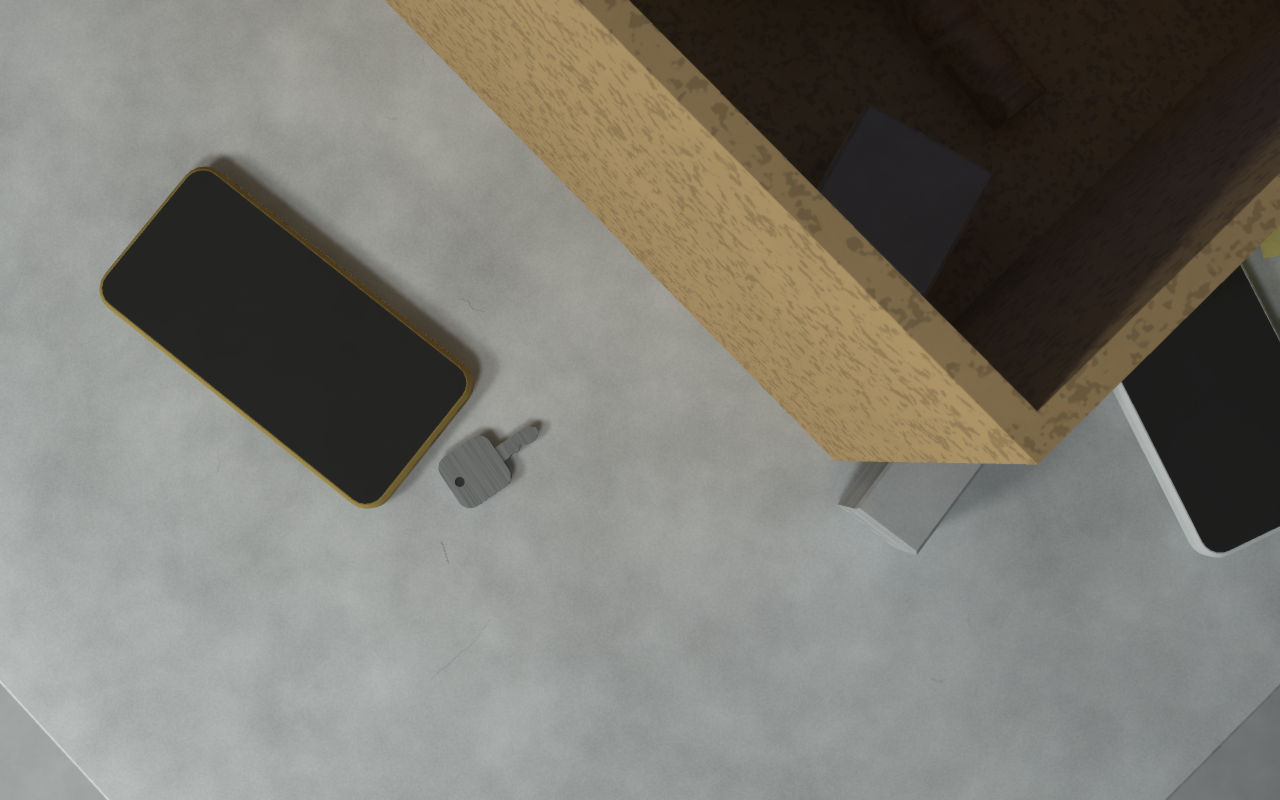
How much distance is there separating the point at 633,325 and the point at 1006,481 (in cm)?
16.4

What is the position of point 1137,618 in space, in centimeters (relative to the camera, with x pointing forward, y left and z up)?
(41.7, -20.0, -8.8)

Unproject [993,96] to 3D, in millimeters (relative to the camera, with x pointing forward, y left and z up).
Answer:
(404, -138, 118)

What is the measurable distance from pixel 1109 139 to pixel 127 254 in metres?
0.40

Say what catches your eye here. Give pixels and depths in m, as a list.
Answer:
- key (482, 466): 0.419 m

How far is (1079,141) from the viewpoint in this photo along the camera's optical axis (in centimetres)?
42.5

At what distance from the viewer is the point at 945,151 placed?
1.219 ft

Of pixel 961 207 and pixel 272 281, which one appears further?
pixel 272 281

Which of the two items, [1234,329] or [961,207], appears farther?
[1234,329]

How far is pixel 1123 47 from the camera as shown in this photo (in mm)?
427

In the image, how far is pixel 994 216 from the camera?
42.4 centimetres

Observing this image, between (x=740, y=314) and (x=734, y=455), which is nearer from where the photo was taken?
(x=740, y=314)

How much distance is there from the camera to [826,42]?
0.43 m

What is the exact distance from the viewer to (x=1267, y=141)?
0.24 meters

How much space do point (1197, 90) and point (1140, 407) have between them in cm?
12.6

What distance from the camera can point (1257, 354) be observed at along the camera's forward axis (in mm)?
414

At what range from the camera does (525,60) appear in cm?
29.6

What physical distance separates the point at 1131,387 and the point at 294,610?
13.72 inches
